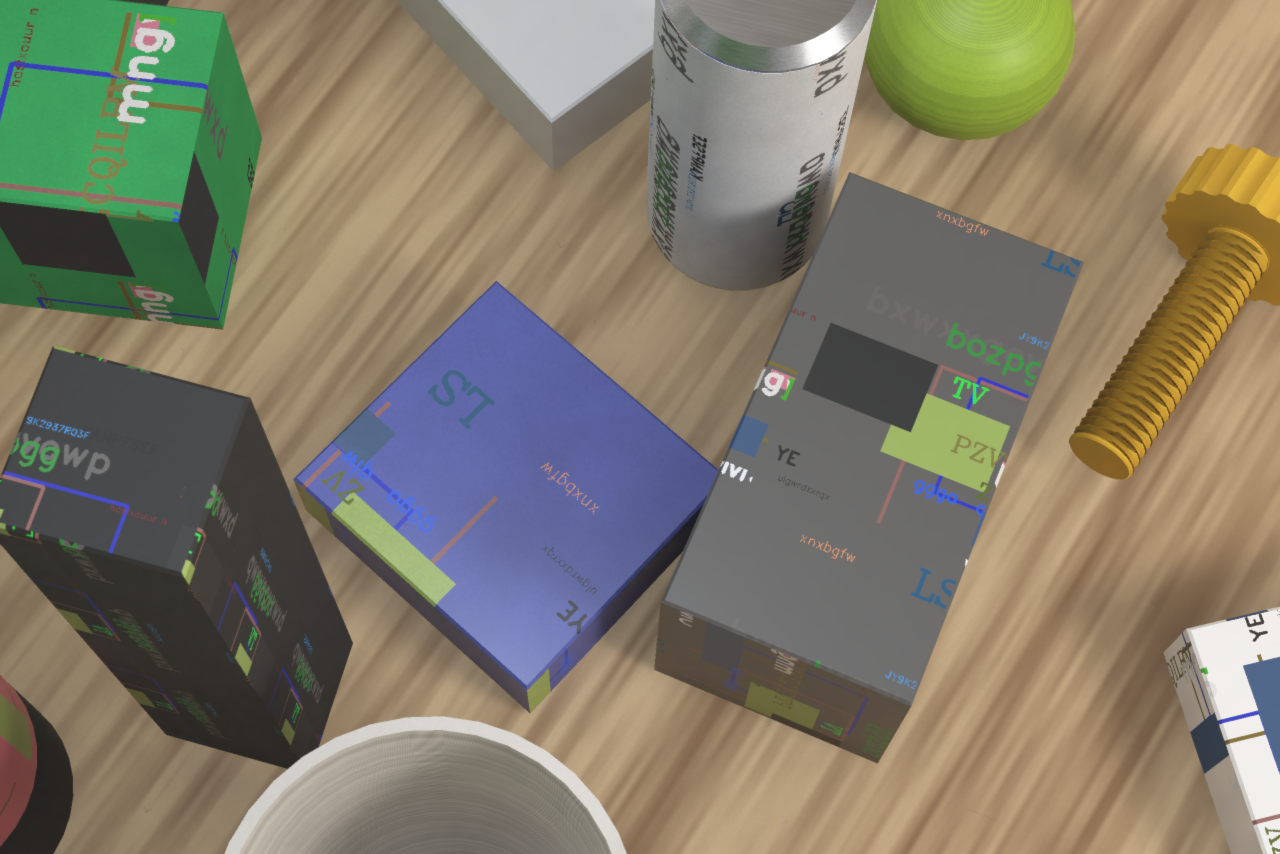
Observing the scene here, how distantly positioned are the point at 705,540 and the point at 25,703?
0.177 metres

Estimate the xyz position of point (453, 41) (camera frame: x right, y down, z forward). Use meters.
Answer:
(-0.055, -0.113, 0.639)

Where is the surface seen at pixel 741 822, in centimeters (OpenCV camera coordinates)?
(2.7, 10.5, 57.6)

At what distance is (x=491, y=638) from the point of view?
1.848 ft

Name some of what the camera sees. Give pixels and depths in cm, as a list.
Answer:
- bolt [1199,306]: 59.5 cm

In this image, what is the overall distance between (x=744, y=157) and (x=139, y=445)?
19.6cm

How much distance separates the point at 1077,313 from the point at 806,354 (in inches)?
4.63

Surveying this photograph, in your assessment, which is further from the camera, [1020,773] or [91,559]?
[1020,773]

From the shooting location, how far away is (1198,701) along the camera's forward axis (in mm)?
573

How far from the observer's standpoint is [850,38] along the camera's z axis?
51.0 cm

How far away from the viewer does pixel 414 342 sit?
2.041 ft

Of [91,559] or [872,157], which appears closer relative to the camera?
[91,559]

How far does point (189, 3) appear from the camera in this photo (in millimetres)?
660

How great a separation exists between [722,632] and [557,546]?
6.4 cm

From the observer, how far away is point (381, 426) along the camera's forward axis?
58.3 cm

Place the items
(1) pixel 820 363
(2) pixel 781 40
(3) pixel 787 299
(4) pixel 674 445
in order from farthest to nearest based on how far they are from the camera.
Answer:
(3) pixel 787 299, (4) pixel 674 445, (1) pixel 820 363, (2) pixel 781 40

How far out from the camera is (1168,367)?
23.16 inches

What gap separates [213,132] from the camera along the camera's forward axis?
1.909 ft
